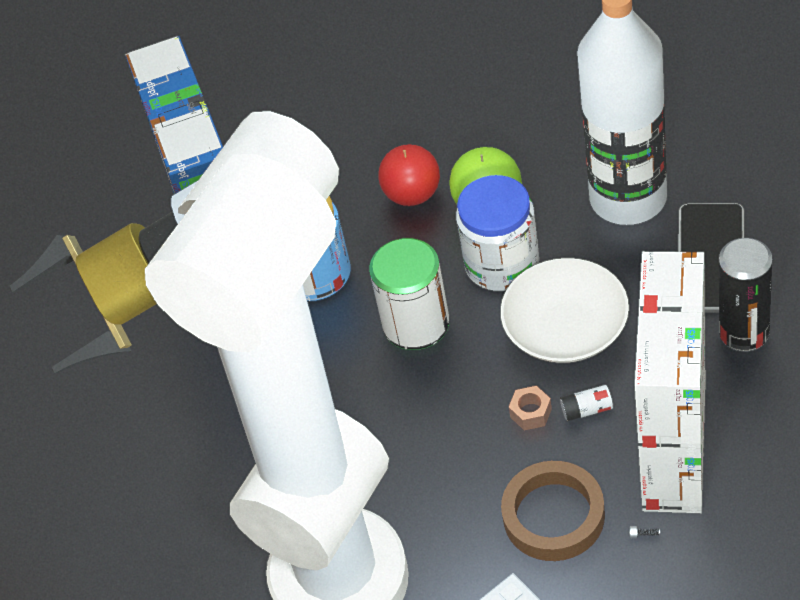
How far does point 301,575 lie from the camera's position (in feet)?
6.10

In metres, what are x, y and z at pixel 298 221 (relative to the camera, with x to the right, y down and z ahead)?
(-0.078, -0.060, 1.479)

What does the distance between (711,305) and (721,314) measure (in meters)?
0.06

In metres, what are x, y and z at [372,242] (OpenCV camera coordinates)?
(-0.031, -0.066, 2.193)

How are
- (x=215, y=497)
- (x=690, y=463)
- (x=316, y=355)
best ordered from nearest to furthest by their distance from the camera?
(x=316, y=355), (x=690, y=463), (x=215, y=497)

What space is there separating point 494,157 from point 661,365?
46.0 cm

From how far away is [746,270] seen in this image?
193.3cm

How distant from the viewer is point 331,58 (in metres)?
2.38

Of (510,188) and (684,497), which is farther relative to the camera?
(510,188)

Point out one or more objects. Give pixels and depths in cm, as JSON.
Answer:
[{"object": "can", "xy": [745, 294], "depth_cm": 195.2}, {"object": "battery", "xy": [586, 403], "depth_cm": 199.4}]

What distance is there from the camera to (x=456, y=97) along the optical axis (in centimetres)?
231.1

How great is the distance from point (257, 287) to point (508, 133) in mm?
870

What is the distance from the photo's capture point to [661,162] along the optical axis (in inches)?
82.96

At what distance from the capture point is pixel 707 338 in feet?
6.73

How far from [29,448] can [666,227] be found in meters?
0.74

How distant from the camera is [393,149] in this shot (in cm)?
219.7

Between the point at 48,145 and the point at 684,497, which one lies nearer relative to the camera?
the point at 684,497

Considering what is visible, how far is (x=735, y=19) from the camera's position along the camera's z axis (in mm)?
2328
